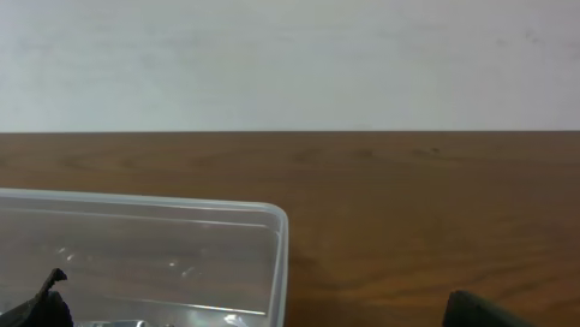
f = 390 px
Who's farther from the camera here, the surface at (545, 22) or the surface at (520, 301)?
From the camera's viewpoint, the farther of the surface at (545, 22) and the surface at (520, 301) is the surface at (545, 22).
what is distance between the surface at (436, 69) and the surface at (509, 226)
A string stretched from the surface at (436, 69) to the surface at (509, 226) would measure 260mm.
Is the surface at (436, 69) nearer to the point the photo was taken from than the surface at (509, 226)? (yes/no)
No
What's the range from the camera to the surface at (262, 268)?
From where the picture was taken, the surface at (262, 268) is about 283mm away.
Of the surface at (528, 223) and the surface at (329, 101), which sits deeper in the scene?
Comparing the surface at (329, 101) and the surface at (528, 223), the more distant object is the surface at (329, 101).
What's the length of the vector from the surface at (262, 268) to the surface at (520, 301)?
The estimated distance from the surface at (520, 301) to the surface at (262, 268) is 210mm.
